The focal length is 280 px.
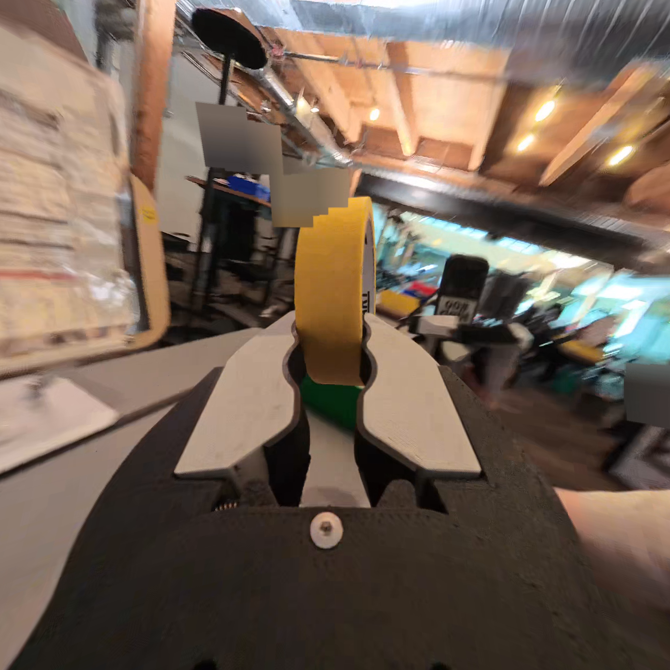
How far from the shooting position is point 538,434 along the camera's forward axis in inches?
106.24

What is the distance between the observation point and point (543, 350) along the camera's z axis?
411.6 centimetres

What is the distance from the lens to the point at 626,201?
14.935 ft

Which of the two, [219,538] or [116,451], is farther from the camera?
[116,451]

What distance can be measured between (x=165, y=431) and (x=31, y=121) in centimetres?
39.9

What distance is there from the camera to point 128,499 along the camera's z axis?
2.25 inches

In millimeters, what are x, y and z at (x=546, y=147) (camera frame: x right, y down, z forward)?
(3362, -2980, 4457)

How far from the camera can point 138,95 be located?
2236 mm

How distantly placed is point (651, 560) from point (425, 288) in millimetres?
3829

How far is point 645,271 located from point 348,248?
743.8 centimetres

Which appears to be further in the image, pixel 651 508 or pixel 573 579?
pixel 651 508

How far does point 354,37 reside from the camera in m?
3.44

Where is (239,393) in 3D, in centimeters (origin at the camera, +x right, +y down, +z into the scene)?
(-2.8, 1.7, 8.3)

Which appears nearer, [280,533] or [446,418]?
[280,533]

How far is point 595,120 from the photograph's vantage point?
3361 mm

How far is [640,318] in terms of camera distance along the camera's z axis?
480.4 cm

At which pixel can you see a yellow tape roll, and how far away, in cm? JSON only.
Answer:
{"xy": [332, 290], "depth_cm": 10.8}

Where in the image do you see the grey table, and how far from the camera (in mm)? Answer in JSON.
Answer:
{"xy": [54, 526], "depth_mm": 273}

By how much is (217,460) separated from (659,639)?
2.621 feet
